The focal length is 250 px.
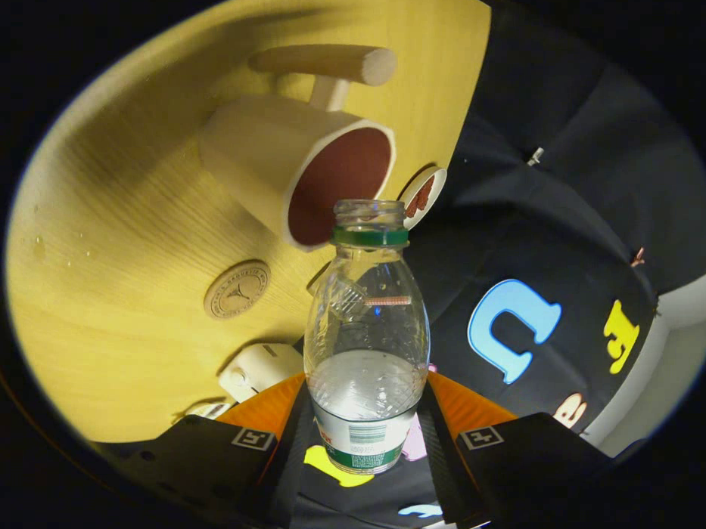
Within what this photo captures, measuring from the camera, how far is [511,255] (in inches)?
26.96

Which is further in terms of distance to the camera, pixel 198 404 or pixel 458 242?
pixel 458 242

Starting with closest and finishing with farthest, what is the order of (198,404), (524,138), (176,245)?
1. (176,245)
2. (198,404)
3. (524,138)

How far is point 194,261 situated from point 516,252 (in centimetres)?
83.7

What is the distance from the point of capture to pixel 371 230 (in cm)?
9.4

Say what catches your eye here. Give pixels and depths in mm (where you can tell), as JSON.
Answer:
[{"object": "cream cup", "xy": [301, 168]}, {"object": "yellow wooden table", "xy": [105, 292]}, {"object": "clear plastic bottle", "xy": [366, 338]}, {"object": "round wooden coaster", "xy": [237, 289], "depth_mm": 254}]

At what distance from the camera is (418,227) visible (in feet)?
2.467

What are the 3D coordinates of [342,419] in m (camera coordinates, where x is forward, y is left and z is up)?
(0.097, 0.007, -0.085)

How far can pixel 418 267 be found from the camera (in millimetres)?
708

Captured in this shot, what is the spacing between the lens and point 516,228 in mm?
711

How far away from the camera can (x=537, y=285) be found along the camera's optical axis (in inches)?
25.25

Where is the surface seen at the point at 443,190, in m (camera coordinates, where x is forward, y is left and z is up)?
(0.789, -0.311, 0.298)

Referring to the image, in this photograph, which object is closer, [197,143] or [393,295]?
[393,295]

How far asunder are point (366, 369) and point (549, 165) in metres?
1.026

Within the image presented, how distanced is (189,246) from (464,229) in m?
0.751

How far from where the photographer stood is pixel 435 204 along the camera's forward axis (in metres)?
0.774

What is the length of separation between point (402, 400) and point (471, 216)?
0.789 meters

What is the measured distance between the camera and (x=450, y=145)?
1.704 feet
